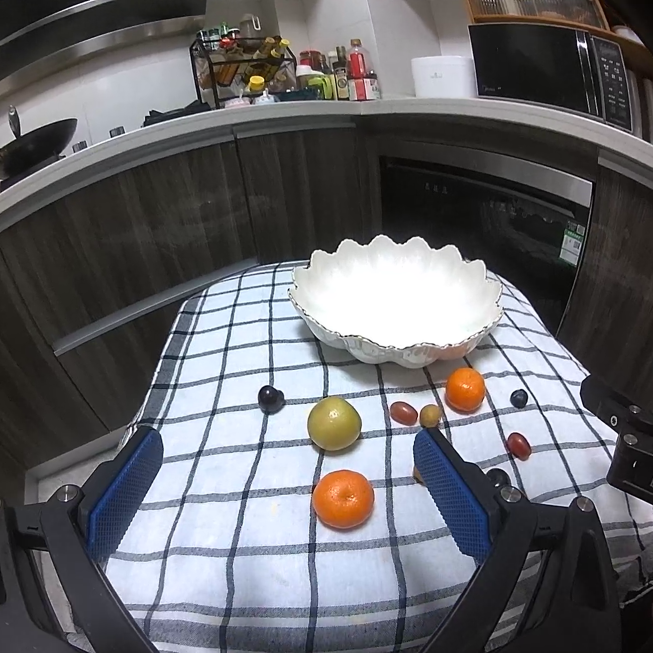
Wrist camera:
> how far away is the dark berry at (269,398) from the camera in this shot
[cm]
31.1 centimeters
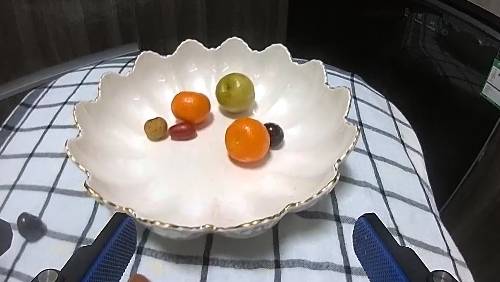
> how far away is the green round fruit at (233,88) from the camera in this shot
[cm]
34.2 centimeters
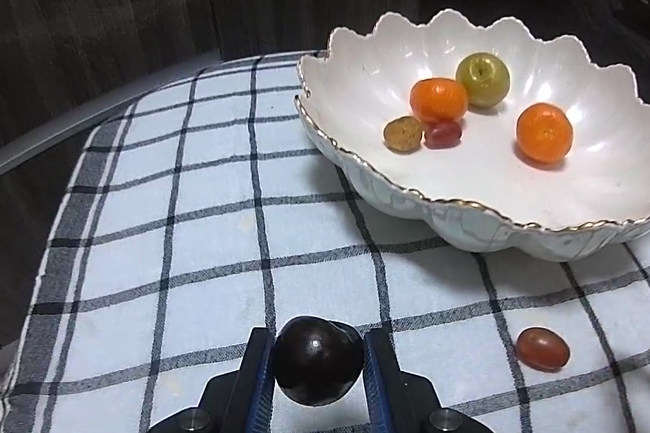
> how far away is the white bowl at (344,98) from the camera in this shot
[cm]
31.4 centimeters
